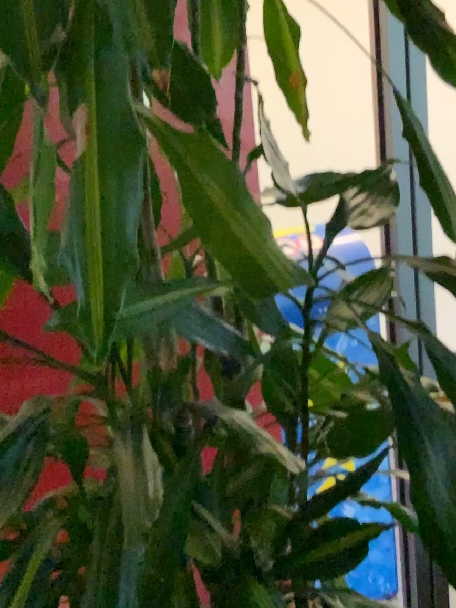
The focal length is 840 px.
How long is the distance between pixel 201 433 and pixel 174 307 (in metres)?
0.19

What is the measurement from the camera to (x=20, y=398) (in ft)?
4.19

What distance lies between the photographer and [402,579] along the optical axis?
177 centimetres

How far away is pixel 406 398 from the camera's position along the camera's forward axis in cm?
78

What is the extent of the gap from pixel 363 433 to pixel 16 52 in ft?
2.03

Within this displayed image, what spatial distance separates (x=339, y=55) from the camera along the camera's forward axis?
3.80 metres

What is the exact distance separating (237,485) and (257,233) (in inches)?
16.2

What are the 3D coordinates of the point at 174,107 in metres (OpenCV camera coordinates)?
(-0.05, -0.19, 0.79)

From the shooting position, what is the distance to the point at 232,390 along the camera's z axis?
3.55 ft

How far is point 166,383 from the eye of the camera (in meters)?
0.89

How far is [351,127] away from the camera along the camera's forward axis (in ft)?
12.9

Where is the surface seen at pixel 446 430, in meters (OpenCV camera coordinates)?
(0.19, 0.11, 0.76)

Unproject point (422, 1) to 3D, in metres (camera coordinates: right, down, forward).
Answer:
(0.23, -0.37, 1.01)

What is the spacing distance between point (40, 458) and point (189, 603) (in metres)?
0.23

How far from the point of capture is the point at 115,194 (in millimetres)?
492

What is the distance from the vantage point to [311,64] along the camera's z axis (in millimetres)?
3804

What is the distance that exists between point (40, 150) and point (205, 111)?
6.6 inches
